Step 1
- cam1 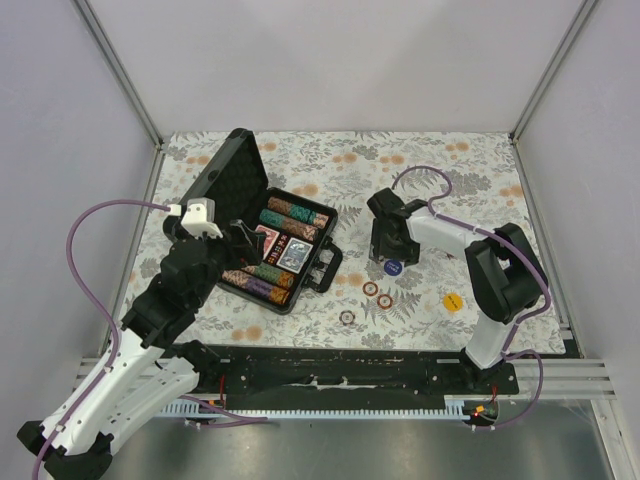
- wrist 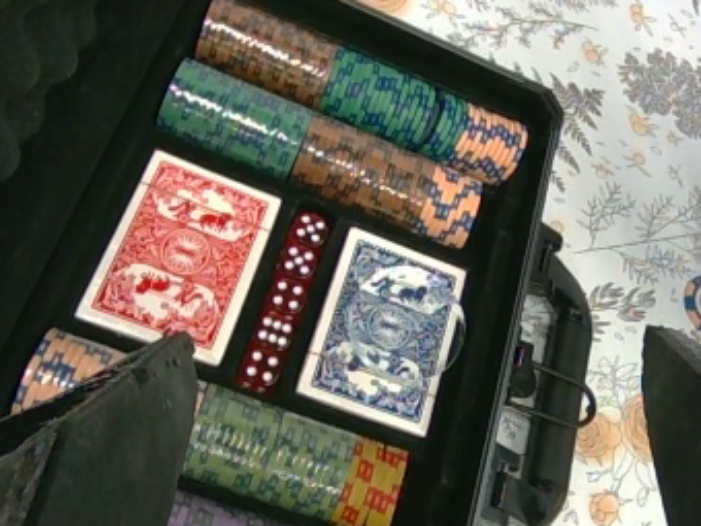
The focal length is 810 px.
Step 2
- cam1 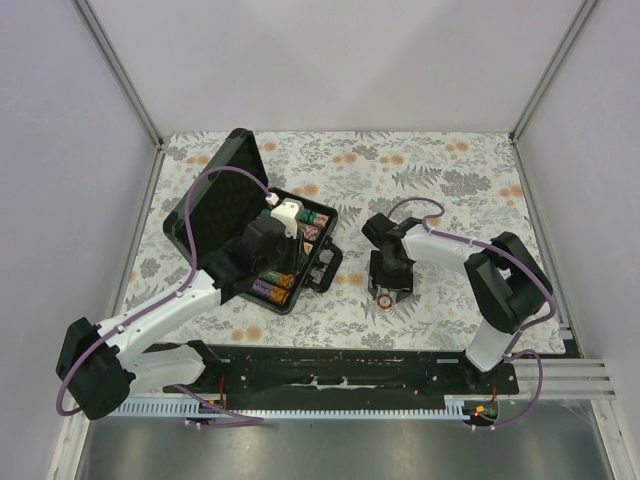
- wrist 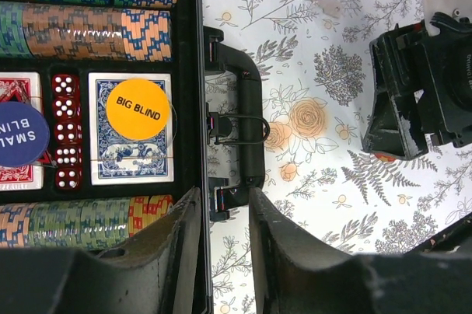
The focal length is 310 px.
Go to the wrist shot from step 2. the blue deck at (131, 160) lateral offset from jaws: 7.6 centimeters left
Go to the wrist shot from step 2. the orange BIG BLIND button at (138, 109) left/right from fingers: 6.7 centimeters left
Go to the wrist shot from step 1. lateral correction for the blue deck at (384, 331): 1.8 centimeters left
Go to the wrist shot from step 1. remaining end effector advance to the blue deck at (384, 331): 14.3 centimeters
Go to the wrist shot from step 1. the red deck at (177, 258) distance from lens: 37.1 centimeters
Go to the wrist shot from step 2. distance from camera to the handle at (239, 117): 27.2 centimeters
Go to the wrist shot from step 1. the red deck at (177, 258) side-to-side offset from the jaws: 11.1 centimeters left
